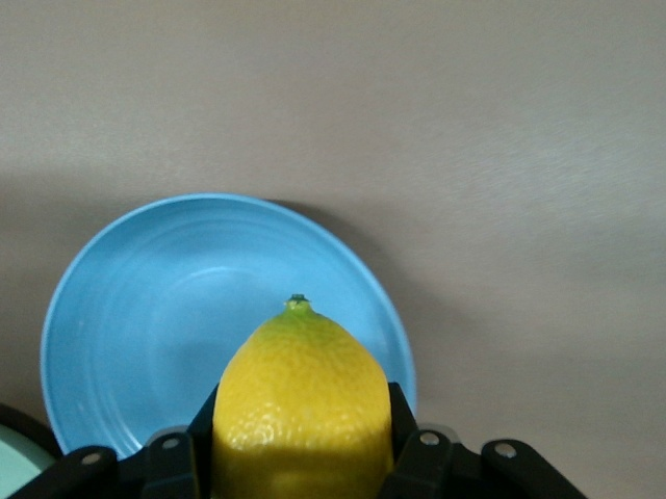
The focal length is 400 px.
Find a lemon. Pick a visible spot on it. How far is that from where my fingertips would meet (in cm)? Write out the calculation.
Where the fingertips would meet: pixel (309, 397), depth ≈ 16.4 cm
Lemon: pixel (302, 415), depth ≈ 10.9 cm
Forward = object depth - fingertip depth = 10.9 - 16.4 = -5.5 cm
Right of the fingertips ≈ 0.2 cm
Down from the fingertips ≈ -1.5 cm
Total distance = √(forward² + right² + down²) = √((-5.5)² + 0.2² + (-1.5)²) = 5.7 cm
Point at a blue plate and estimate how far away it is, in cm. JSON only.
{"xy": [156, 304], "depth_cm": 22.4}
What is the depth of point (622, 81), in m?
0.186
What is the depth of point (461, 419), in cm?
21.7
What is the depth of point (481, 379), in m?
0.213
